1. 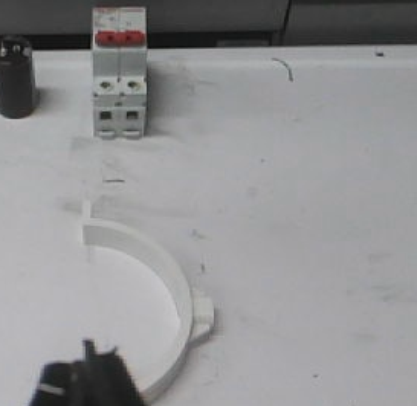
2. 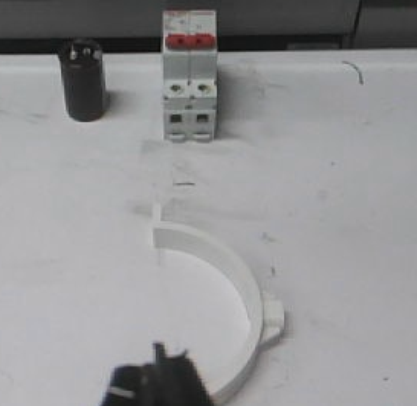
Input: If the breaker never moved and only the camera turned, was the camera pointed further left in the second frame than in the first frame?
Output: yes
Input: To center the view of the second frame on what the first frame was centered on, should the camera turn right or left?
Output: right
